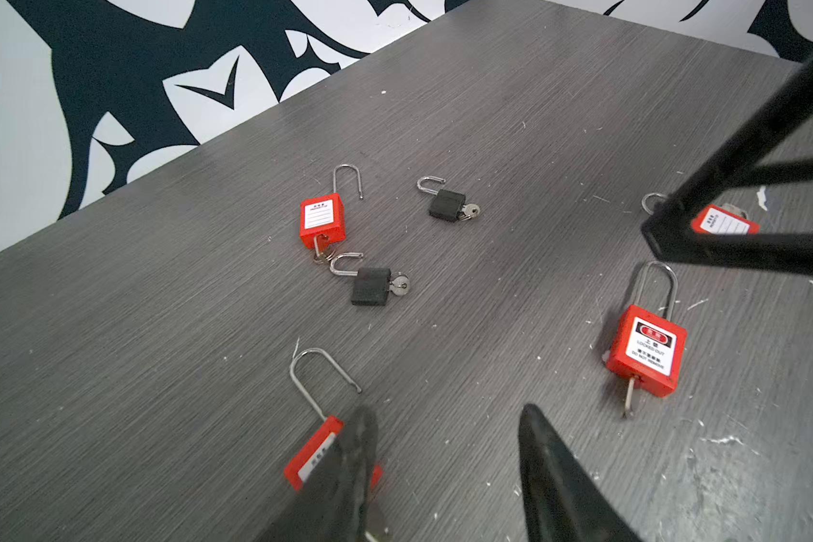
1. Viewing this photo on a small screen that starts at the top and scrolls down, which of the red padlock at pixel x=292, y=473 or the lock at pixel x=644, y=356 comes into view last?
the red padlock
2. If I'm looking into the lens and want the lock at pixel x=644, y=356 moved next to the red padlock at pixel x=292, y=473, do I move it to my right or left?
right
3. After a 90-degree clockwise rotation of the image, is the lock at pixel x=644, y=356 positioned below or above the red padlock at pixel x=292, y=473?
below
